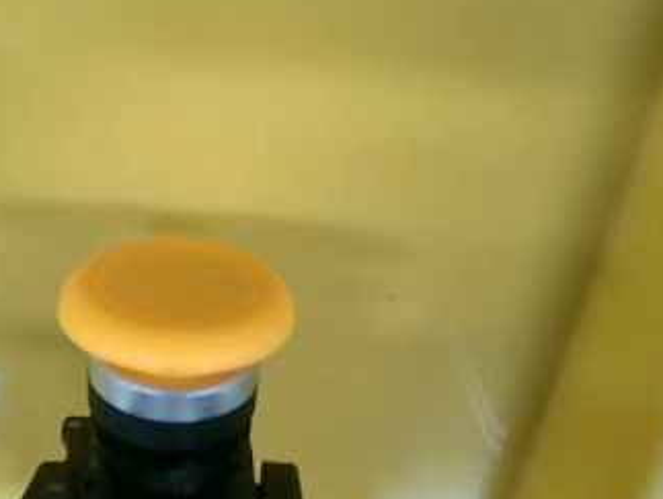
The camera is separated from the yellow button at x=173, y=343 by 11.4 cm.
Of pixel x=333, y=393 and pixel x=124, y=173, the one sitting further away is pixel x=333, y=393.
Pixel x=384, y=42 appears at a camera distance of 14.8 cm.
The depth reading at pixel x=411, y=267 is 17.4 cm.
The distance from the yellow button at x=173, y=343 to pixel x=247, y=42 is 6.0 cm.
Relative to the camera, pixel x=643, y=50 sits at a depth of 15.6 cm.
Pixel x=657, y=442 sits 17.3 cm from the camera.
